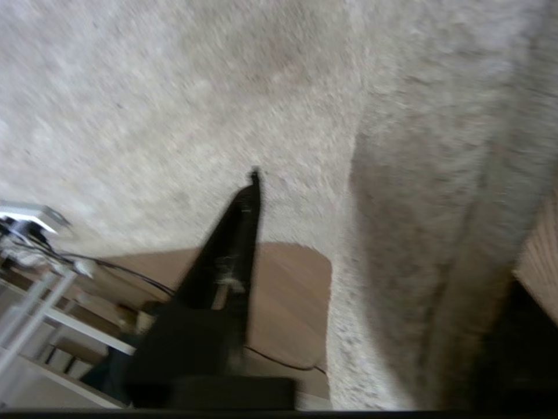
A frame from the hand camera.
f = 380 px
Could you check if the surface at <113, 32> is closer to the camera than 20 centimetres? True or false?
False
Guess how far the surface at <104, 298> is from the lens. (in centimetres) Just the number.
153.5
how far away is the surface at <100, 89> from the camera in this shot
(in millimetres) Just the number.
402
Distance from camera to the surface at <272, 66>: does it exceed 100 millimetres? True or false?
True
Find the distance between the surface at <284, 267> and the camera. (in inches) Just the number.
23.2
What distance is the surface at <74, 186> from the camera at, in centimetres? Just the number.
65.9
